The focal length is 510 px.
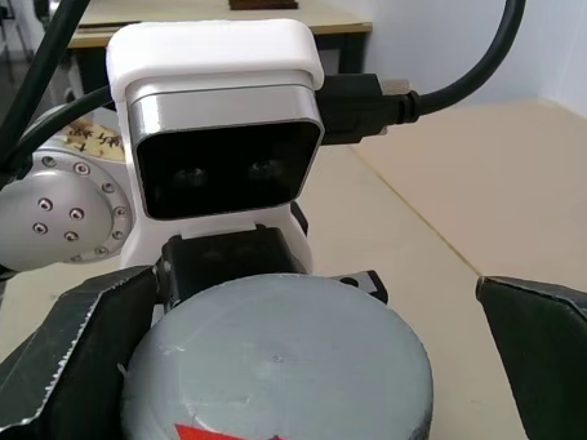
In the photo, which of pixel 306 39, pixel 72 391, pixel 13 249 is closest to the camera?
pixel 72 391

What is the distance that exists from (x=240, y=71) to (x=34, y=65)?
2.18 inches

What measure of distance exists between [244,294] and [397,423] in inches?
1.44

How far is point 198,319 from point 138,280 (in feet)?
0.04

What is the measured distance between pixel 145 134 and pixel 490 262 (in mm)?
395

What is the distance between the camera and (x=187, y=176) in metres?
0.12

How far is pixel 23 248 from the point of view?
0.21 meters

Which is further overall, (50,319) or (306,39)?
(306,39)

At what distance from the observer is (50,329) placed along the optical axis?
0.218ft

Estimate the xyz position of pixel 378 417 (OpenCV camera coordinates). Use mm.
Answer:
(12, 28, 72)

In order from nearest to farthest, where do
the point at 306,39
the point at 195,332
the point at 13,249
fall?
the point at 195,332 < the point at 306,39 < the point at 13,249

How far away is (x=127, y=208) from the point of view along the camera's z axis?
213 millimetres

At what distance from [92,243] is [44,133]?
8.1 centimetres

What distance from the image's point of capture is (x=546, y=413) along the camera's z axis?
7.9 cm

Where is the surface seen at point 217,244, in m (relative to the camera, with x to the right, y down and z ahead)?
(-0.021, 0.007, 0.138)

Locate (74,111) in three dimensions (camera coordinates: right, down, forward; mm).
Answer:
(-61, -30, 142)

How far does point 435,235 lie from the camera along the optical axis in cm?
47.6

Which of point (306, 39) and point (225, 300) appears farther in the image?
point (306, 39)

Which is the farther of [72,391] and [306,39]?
[306,39]

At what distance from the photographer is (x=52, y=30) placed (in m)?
0.12

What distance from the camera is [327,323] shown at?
8.8 centimetres

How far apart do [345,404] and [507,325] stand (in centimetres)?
3.5

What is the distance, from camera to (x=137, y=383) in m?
0.07
